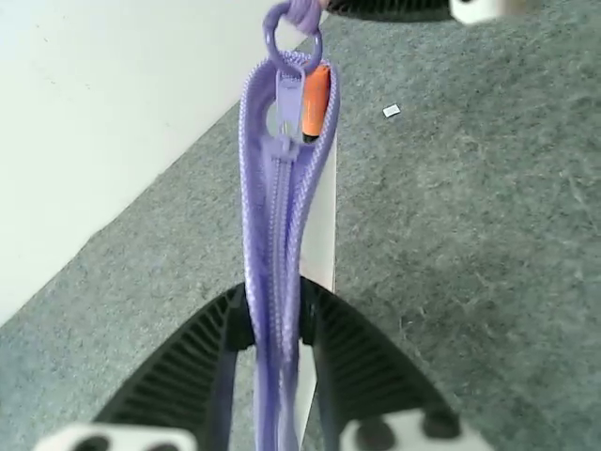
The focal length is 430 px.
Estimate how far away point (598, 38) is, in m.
0.307
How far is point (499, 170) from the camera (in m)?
0.293
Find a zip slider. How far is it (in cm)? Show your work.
Position in the image: (288, 86)
Edges: (288, 160), (291, 76)
Span in the image = sqrt((291 - 288)^2 + (160 - 76)^2) = 84 px
Real span ≈ 2.7 cm
Distance = focal length * real span / span in the image = 430 * 2.7 / 84 = 13.8 cm
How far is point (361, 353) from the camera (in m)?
0.096
